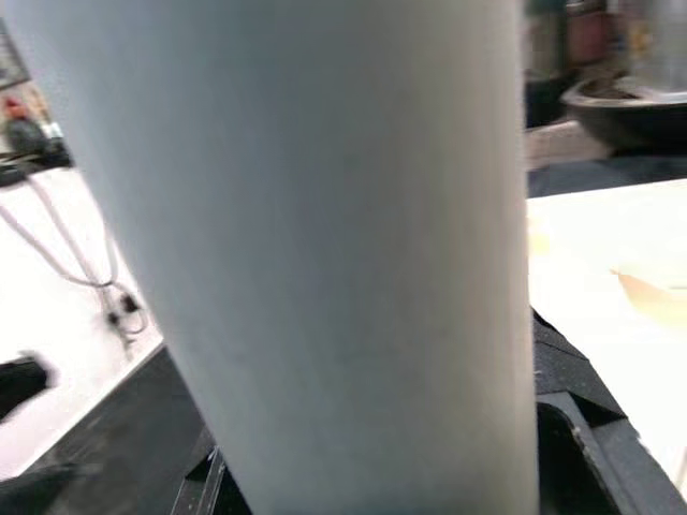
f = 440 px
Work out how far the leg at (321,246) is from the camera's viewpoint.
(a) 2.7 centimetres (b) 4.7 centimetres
(b)
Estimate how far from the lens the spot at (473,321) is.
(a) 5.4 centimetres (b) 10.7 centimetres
(a)
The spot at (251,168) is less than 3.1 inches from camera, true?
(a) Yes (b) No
(a)
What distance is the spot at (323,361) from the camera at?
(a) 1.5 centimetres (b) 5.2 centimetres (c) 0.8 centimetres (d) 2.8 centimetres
(b)
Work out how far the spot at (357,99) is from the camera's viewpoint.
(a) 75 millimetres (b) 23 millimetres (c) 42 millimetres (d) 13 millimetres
(c)
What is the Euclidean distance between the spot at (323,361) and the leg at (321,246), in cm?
1.5 centimetres
